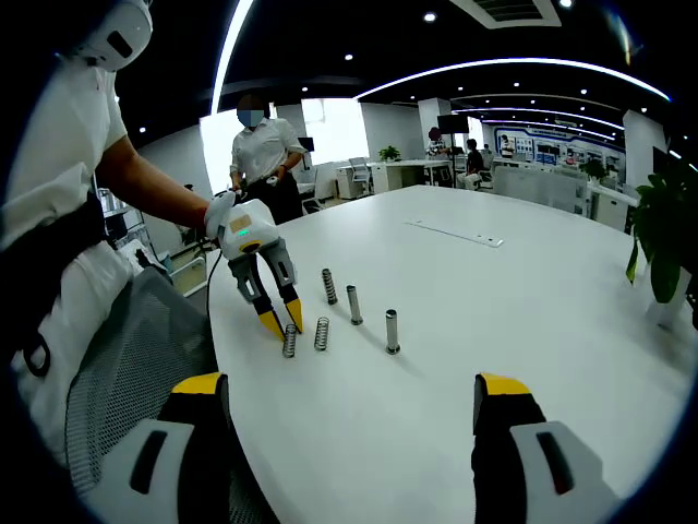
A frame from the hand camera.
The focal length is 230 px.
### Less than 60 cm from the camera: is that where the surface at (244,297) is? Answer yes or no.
yes

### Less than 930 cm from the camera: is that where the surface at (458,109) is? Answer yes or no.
yes

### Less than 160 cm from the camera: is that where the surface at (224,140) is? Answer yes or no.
no

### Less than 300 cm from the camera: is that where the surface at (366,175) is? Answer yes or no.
no

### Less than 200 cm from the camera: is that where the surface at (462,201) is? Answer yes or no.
yes

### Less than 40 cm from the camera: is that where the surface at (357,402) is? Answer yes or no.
yes

